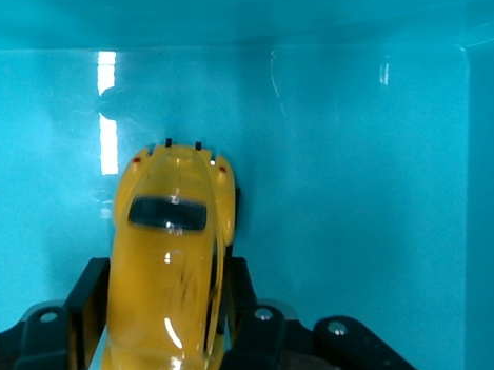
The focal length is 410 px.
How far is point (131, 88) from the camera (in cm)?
16.9
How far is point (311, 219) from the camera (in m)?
0.18
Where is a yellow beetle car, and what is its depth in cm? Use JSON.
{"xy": [174, 210], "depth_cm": 14.1}
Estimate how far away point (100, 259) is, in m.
0.16
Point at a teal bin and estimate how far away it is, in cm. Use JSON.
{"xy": [340, 51], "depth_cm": 17.0}
